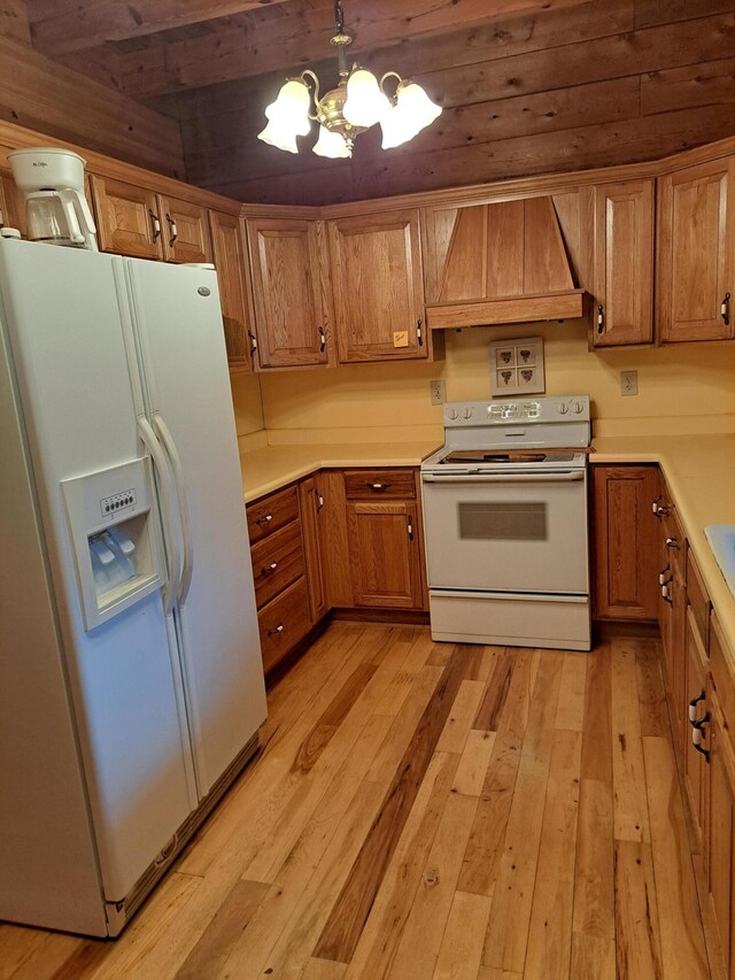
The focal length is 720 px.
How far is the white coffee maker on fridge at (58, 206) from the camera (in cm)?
183.9
